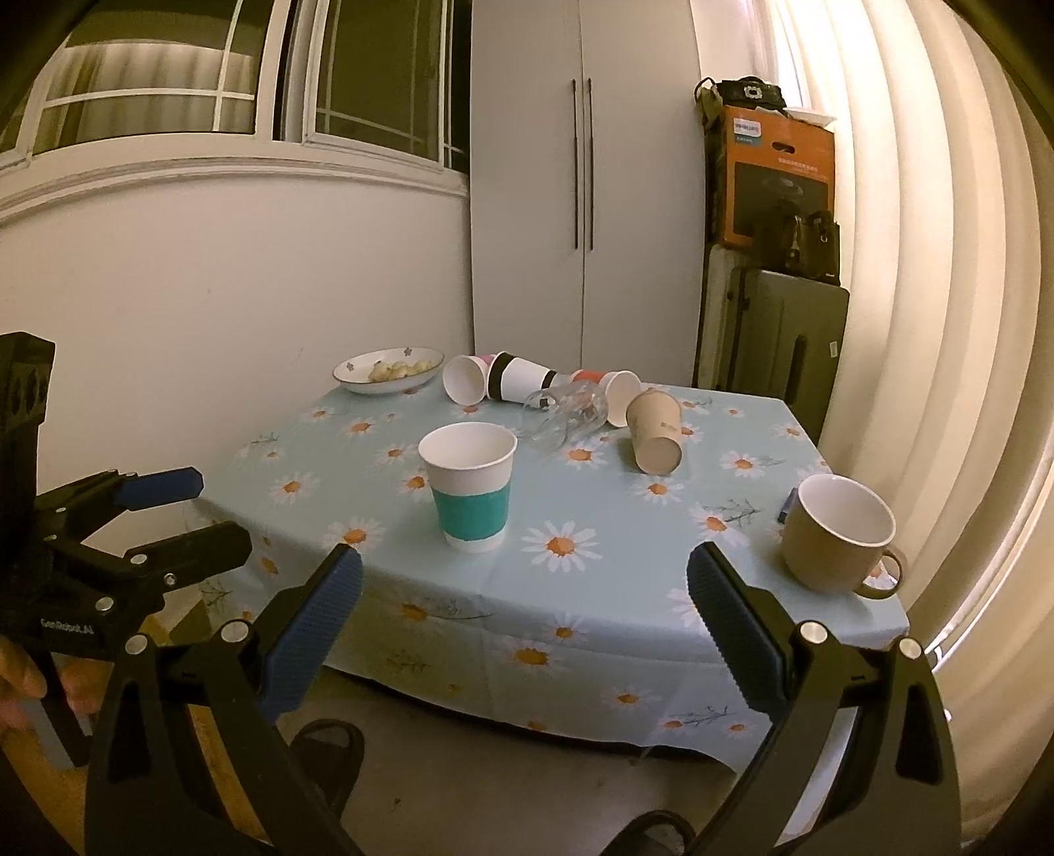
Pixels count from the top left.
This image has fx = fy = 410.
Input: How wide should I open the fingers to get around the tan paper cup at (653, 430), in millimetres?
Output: 56
